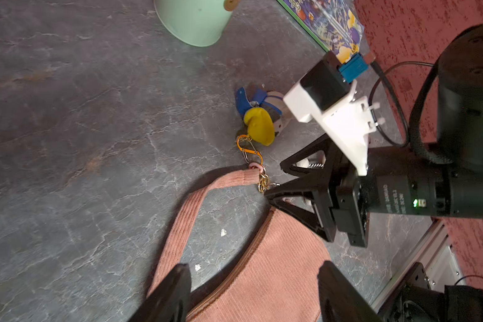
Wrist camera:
(1) How far ahead along the tool axis is the strap located at [193, 201] from the TCP in centimeters? No need to be exact.
Solution: ~14 cm
(2) Where does the strap located at [193, 201] sit laterally compared with the fingertips in centimeters? No need to be exact.
Solution: Left: 7 cm
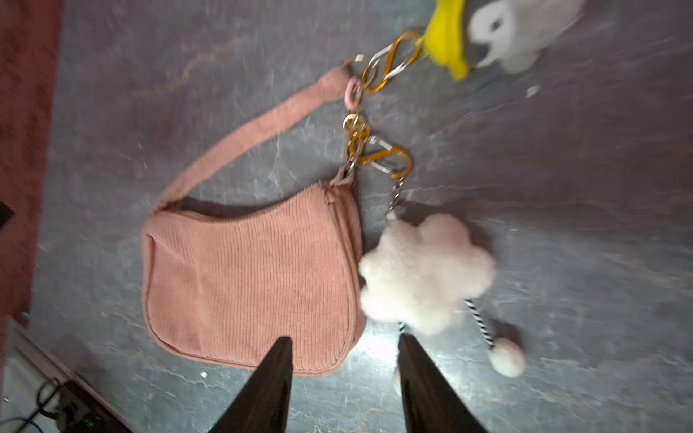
(3) How far ahead along the tool axis is the white fluffy charm located at [423, 273] from the TCP in centimeters? No need to be exact.
Solution: ~6 cm
(4) Where does the white fluffy charm located at [423, 273] sit laterally compared with the fingertips in centimeters? No need to be exact.
Solution: Right: 5 cm
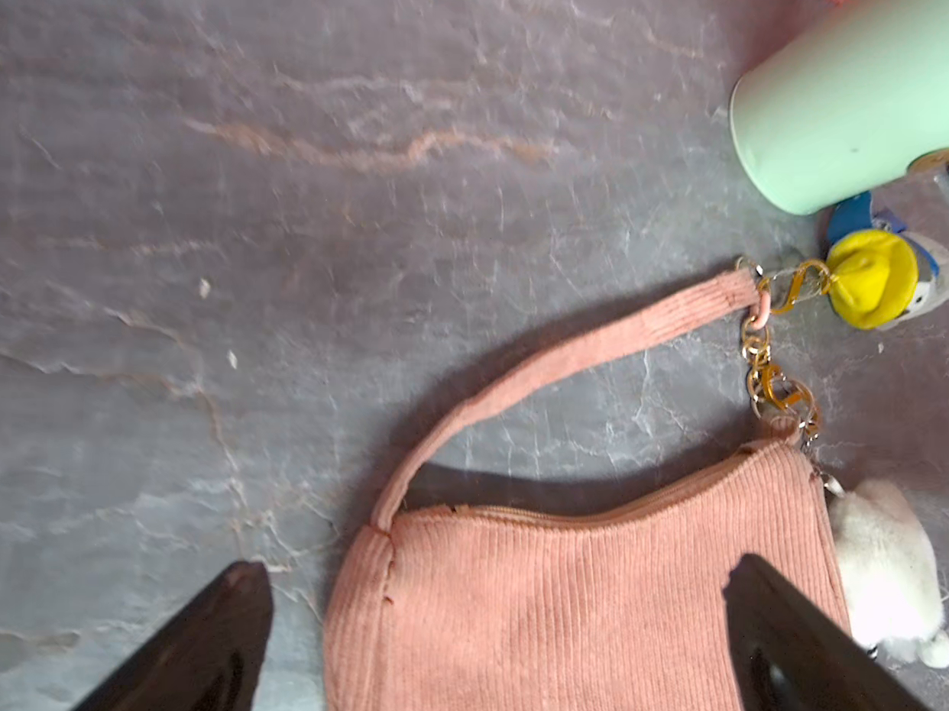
(5) How far ahead along the tool axis is the yellow-hatted plush located at [875, 279] from the TCP in centimeters? No need to be exact.
Solution: ~23 cm
(6) Where does the yellow-hatted plush located at [875, 279] sit laterally compared with the fingertips in centimeters? No need to be exact.
Solution: Right: 24 cm
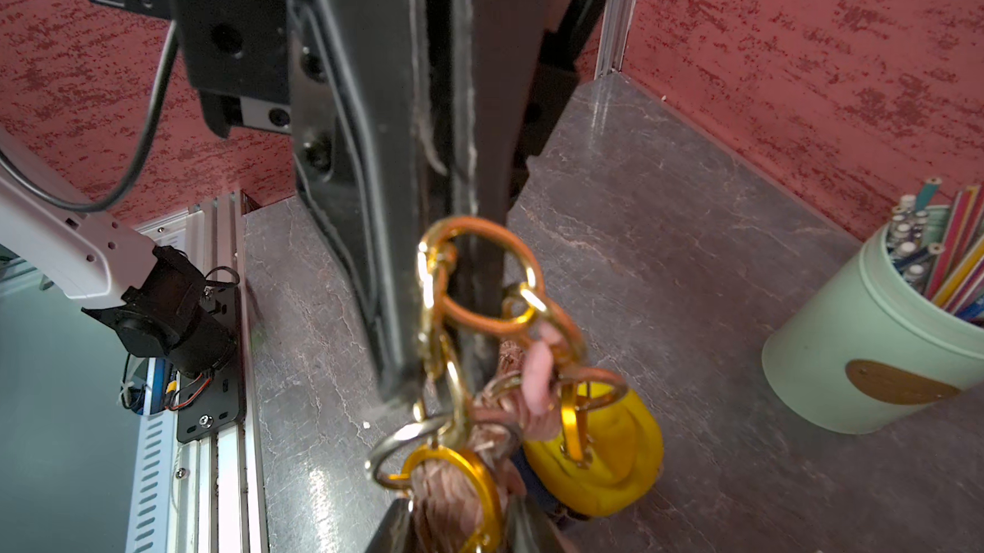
(7) How far ahead along the tool axis is the oval brown label located at [901, 382] from the TCP in centimeters? No need to be exact.
Solution: ~16 cm
(8) Where does the oval brown label located at [901, 382] sit laterally compared with the fingertips in centimeters? No need to be exact.
Solution: Right: 31 cm
